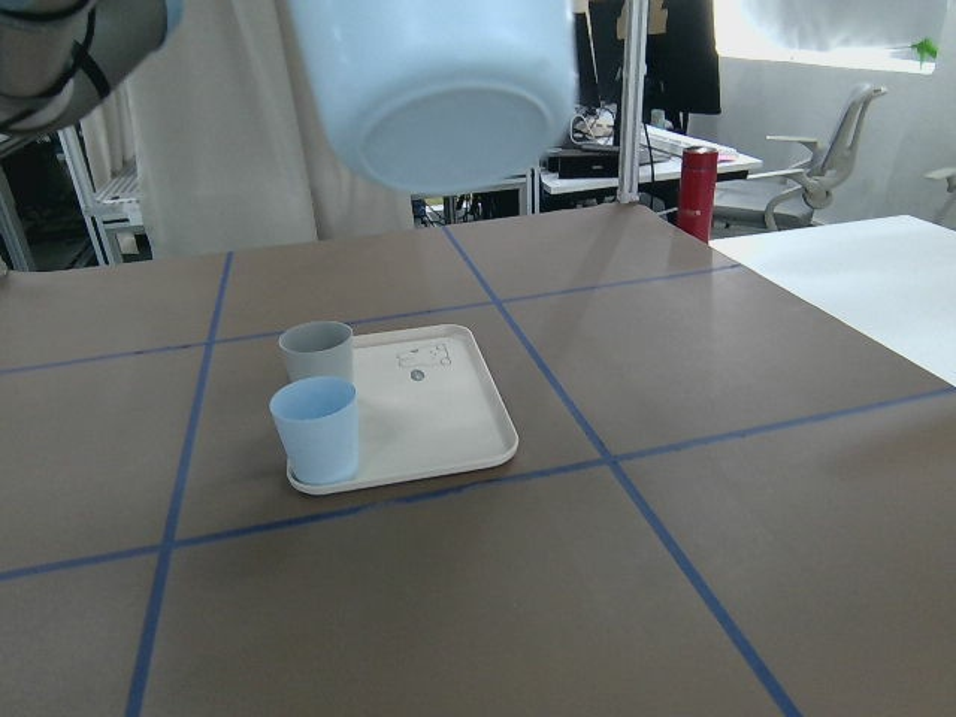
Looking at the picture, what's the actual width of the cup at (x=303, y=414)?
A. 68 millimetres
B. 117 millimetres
A. 68 millimetres
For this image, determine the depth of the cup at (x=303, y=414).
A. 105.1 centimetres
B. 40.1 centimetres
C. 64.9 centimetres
C. 64.9 centimetres
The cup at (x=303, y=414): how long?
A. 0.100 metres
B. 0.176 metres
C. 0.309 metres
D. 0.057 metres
A. 0.100 metres
